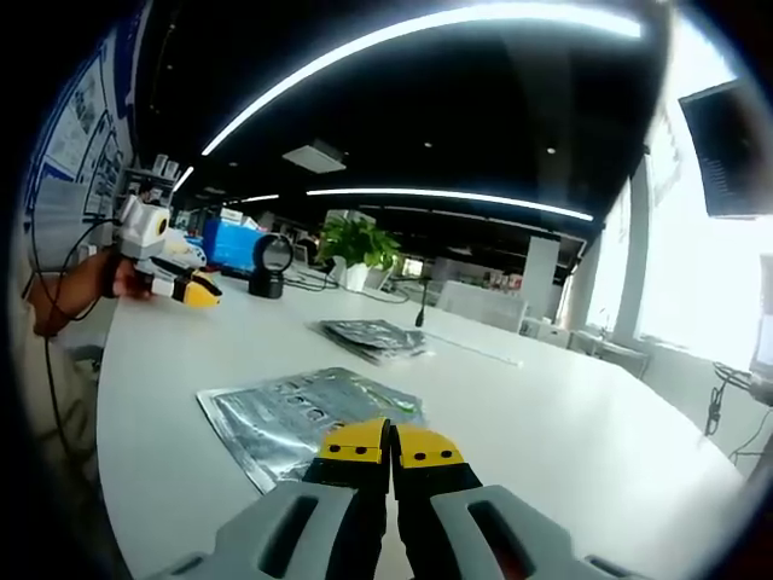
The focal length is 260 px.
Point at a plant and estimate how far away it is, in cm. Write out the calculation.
Location: (355, 241)
Edges: (357, 262), (360, 218)
Span in the image = √((360 - 357)² + (262 - 218)²) = 44 px
Actual span ≈ 18.3 cm
Distance = focal length × actual span / span in the image = 260 × 18.3 / 44 = 108.1 cm
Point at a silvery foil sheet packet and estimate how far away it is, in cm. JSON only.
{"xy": [272, 423], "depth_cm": 13.7}
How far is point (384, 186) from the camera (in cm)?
440.8
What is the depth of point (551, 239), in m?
4.582
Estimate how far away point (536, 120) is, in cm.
184.1
